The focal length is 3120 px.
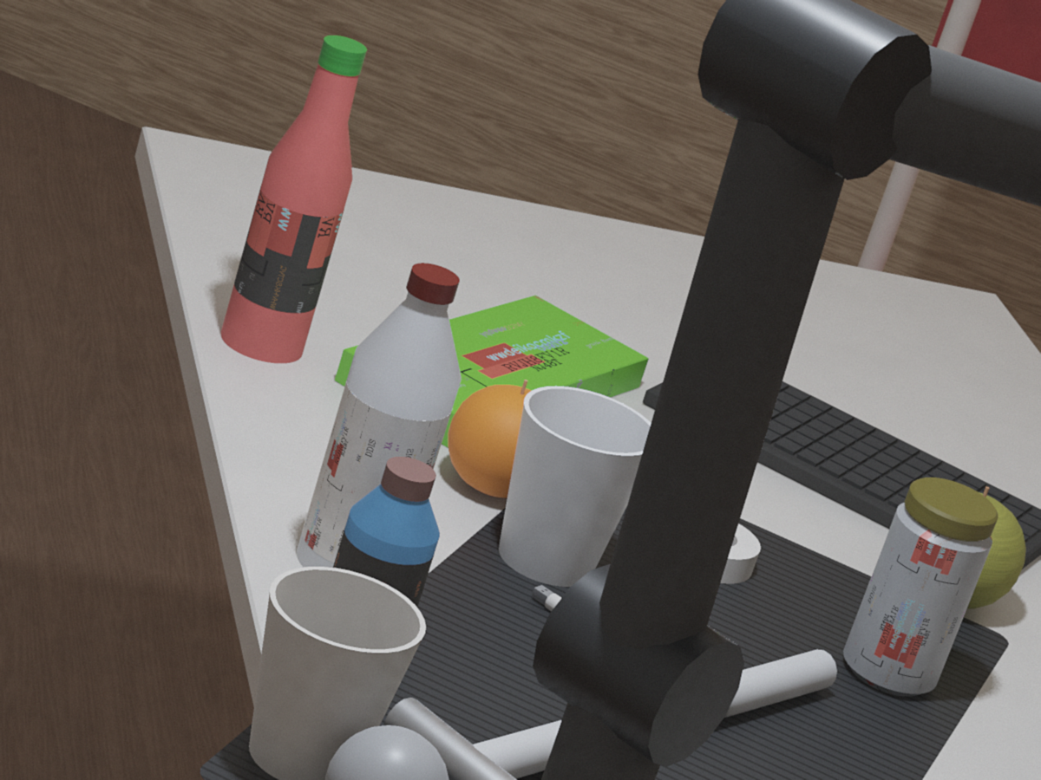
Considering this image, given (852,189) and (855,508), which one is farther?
(852,189)

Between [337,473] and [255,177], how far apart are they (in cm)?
64.6

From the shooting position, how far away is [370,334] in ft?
6.195

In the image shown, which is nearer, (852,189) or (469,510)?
(469,510)

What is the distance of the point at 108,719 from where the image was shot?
312.4 centimetres

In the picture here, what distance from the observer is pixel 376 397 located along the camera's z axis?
6.144 feet

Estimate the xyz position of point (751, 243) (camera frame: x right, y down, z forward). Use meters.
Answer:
(0.103, -0.065, 1.391)

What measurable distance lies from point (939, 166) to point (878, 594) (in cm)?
63.0

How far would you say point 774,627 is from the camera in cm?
204.4

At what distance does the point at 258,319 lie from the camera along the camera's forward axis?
2.175 metres

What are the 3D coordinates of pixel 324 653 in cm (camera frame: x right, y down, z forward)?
(-10.4, 14.0, 165.7)

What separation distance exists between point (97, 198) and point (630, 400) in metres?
2.136

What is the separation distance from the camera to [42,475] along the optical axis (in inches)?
139.71

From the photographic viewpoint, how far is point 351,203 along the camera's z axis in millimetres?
2509

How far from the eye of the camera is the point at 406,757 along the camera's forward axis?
163.9cm

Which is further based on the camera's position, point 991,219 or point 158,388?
point 991,219

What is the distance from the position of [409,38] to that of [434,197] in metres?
1.881
